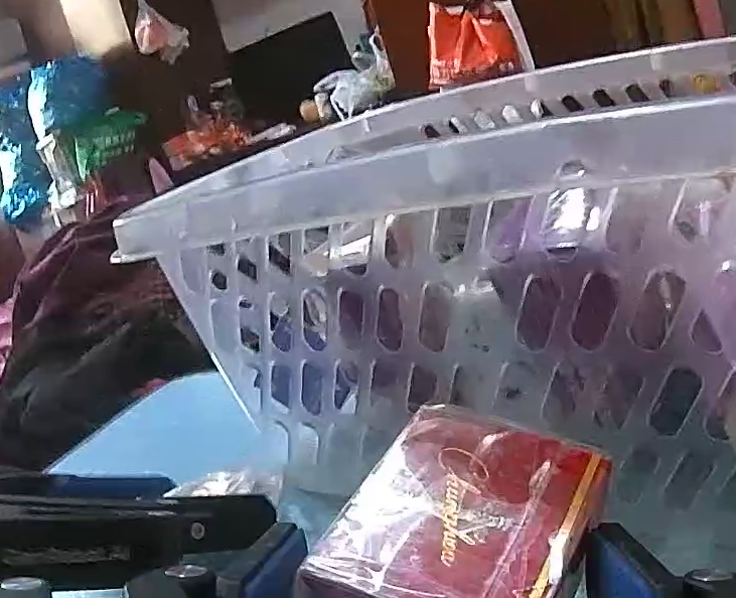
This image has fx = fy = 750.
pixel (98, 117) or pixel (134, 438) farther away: pixel (98, 117)
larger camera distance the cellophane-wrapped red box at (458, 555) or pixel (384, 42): pixel (384, 42)
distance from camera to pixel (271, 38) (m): 3.01
